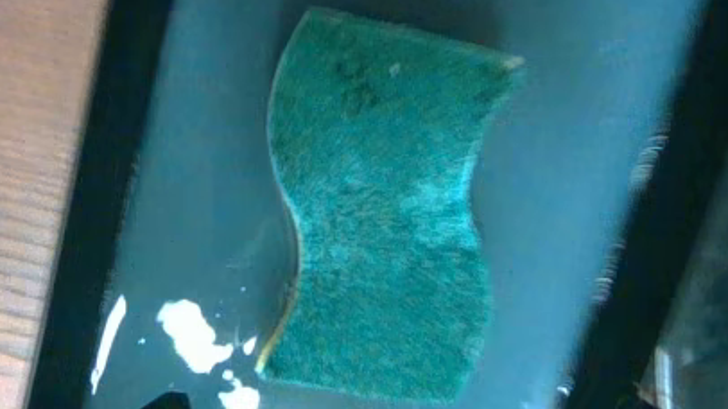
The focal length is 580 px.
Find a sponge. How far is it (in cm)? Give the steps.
Location: (384, 201)
Endpoints: (354, 394), (403, 28)
Apparent size = √((403 − 354)² + (394 − 28)²) = 369 px
Real size ≈ 11.8 cm
Distance = focal length × real size ÷ apparent size = 580 × 11.8 ÷ 369 = 18.5 cm
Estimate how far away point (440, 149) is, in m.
0.18
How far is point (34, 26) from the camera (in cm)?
17.8
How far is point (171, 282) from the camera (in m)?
0.20
